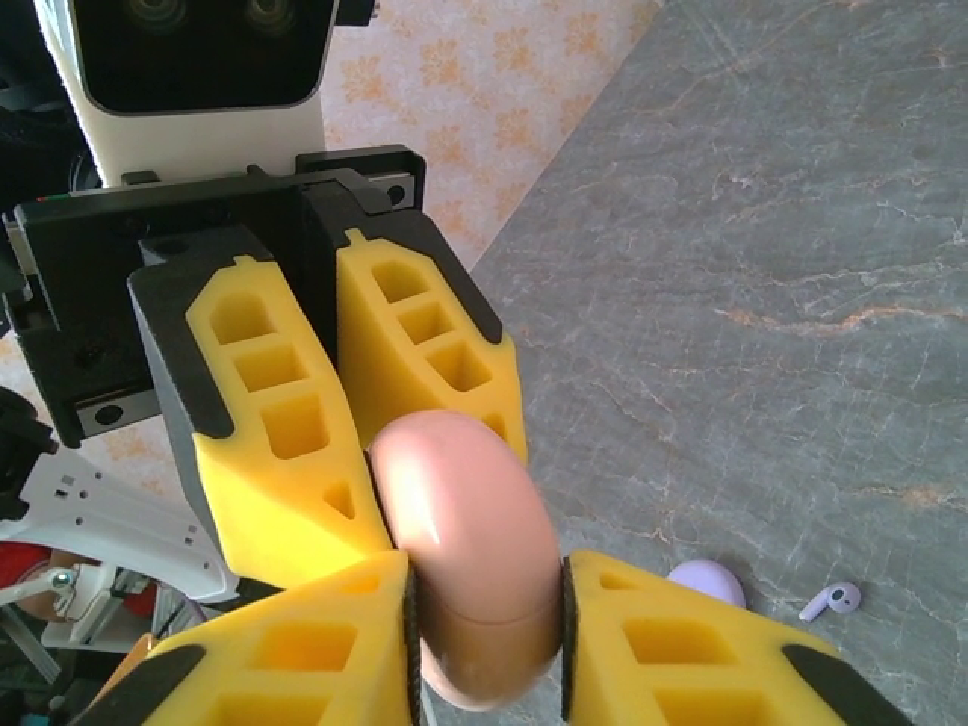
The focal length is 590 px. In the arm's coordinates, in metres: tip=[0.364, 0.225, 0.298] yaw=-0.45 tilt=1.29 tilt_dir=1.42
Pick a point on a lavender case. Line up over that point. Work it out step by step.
Lavender case: at (707, 578)
Going straight down, the gripper lands at: (492, 580)
Gap right in the image ≈ -0.086 m (measured parallel to the ground, though from here the point appears right of the landing spot)
Gap up in the image ≈ 0.088 m
Image right, in the arm's axes = (cos(yaw), sin(yaw)) = (cos(-0.45), sin(-0.45)) = (0.900, -0.435)
Image up, in the arm's axes = (-sin(yaw), cos(yaw)) = (0.435, 0.900)
Move = gap right * image right + gap up * image up = -0.086 * (0.900, -0.435) + 0.088 * (0.435, 0.900) = (-0.039, 0.117) m
New position = tip + move = (0.364, 0.225) + (-0.039, 0.117) = (0.325, 0.342) m
Length of the move = sqrt((-0.039)^2 + 0.117^2) = 0.123 m
Already lined up (within 0.02 m)? 0.123 >= 0.02, so no
